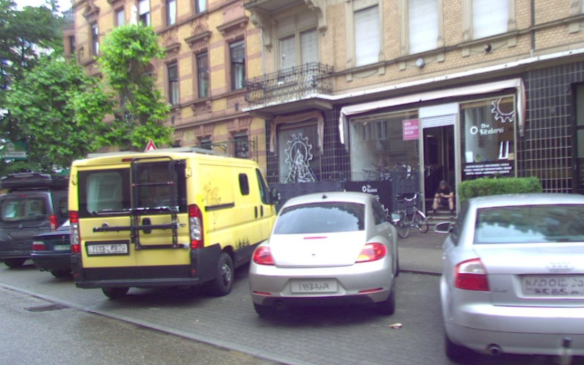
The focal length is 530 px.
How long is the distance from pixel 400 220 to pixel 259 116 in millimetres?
12073

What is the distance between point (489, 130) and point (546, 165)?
128 inches

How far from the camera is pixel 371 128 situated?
18333mm

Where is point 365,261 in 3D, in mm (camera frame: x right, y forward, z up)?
(853, 6033, -896)

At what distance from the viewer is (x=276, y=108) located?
18.6m

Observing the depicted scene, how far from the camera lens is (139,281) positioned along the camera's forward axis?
7.52m

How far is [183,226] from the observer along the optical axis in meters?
7.32

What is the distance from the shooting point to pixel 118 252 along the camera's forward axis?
756cm

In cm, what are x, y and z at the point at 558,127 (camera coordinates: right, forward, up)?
(655, 1254, 130)

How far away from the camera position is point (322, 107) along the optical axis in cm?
1748

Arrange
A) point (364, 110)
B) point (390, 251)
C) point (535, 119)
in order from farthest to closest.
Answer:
1. point (364, 110)
2. point (535, 119)
3. point (390, 251)

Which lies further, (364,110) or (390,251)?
(364,110)

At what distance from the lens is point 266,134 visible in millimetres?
20163

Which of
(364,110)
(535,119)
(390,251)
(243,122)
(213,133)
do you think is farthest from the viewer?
(213,133)

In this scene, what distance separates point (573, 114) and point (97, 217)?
11.0 meters

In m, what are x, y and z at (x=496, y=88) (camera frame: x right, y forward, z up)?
(5.44, 13.67, 2.43)

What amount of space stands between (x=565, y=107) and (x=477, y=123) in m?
2.96

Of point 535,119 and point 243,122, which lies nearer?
point 535,119

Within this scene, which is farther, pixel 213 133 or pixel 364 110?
pixel 213 133

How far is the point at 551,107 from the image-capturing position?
12697mm

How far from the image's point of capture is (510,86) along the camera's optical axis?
13.4m

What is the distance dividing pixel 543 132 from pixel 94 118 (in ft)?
51.2

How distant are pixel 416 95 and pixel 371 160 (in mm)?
3390
